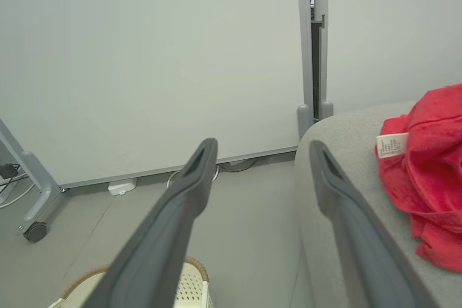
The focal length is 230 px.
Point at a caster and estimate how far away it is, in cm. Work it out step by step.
Position in the image: (35, 231)
Endpoints: (28, 240), (45, 223)
Size in pixels = √((45 − 28)² + (240 − 223)²) = 24 px
True size ≈ 7.0 cm
Distance from the camera = focal length × true size ÷ size in pixels = 230 × 7.0 ÷ 24 = 67.1 cm
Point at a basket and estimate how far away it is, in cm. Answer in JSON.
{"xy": [193, 287], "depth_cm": 49.3}
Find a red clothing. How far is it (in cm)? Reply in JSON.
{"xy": [461, 174], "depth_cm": 20.1}
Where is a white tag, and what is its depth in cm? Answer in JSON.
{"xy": [392, 145], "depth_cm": 23.7}
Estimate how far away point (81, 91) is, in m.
0.672
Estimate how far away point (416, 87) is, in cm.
76.6
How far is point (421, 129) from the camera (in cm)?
21.2
